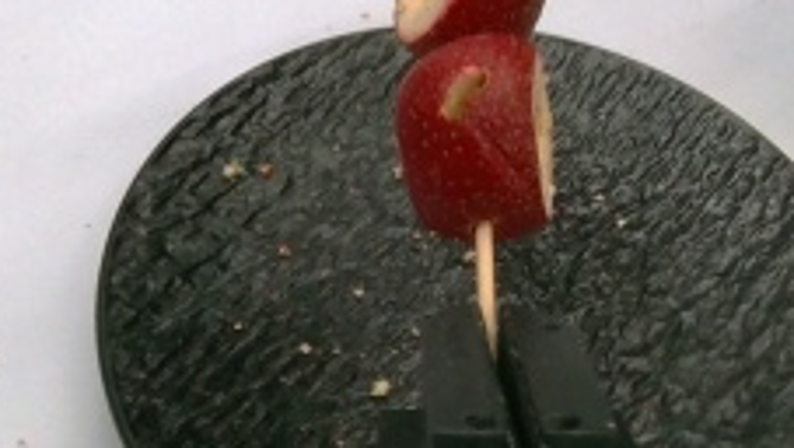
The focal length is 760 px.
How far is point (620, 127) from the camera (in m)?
0.248
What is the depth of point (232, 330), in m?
0.189
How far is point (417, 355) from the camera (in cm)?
19.7
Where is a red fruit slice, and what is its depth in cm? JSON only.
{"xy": [470, 92], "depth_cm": 9.8}
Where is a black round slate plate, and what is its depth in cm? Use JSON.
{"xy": [274, 278], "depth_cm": 20.2}
